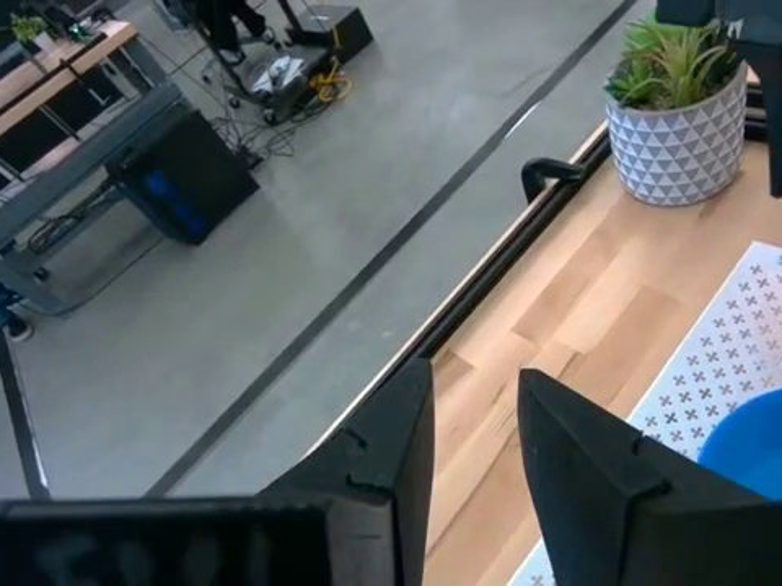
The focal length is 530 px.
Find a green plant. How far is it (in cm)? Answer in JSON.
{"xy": [678, 64], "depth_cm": 46.9}
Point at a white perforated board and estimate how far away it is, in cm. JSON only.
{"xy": [740, 357], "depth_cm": 31.4}
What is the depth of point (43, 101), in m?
2.216
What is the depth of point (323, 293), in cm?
204.2
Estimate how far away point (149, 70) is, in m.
2.513
